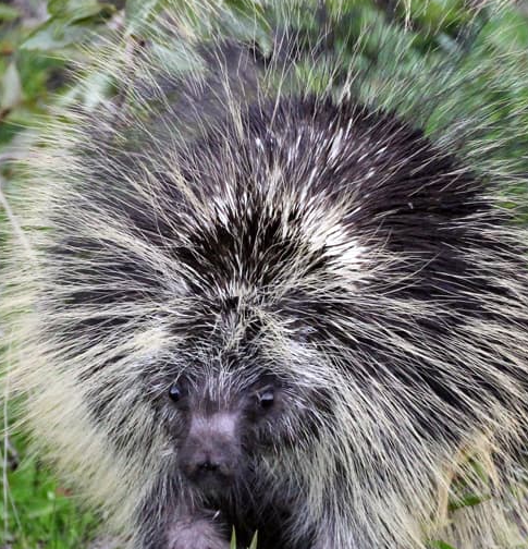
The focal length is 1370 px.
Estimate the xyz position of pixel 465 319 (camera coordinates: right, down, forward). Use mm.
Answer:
(358, 80, 2432)

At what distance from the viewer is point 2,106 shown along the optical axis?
3984 mm

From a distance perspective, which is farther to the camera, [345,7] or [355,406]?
[345,7]

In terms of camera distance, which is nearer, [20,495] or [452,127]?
[452,127]

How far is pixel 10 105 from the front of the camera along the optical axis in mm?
3932

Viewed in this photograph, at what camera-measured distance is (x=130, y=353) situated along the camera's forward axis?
246 centimetres

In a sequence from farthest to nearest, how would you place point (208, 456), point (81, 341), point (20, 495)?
point (20, 495) → point (81, 341) → point (208, 456)

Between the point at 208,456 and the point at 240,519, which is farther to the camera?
the point at 240,519

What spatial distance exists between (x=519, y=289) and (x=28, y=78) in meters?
2.85

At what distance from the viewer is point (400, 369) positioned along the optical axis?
7.84ft

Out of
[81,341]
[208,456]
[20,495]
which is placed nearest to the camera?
[208,456]

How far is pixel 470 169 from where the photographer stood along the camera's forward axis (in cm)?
251

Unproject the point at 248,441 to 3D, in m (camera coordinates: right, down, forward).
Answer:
(-0.03, 0.28, 2.31)

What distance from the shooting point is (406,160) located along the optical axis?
2.45 meters

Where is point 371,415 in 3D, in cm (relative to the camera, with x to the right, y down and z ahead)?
(19, 25, 238)

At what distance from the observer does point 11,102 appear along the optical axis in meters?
3.93

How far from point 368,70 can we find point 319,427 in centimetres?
70

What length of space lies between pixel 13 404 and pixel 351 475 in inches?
35.2

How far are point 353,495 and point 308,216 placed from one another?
51 centimetres

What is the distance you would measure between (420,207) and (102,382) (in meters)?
0.67

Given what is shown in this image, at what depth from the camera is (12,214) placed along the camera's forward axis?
2.99m

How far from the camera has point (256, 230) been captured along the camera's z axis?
2.34 metres

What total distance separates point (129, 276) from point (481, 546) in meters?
0.85
